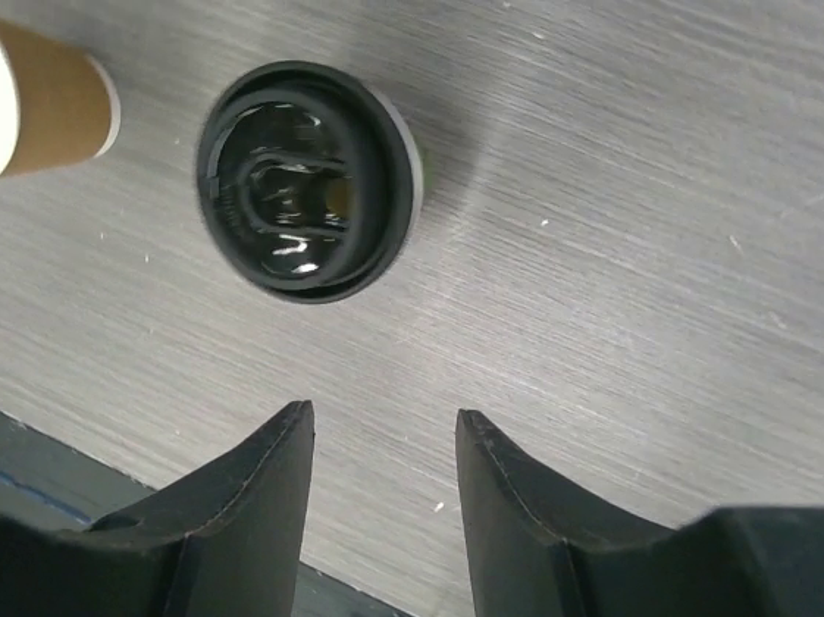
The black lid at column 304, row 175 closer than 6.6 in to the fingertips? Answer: yep
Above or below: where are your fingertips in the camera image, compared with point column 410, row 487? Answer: above
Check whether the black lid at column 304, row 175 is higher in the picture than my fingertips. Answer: yep
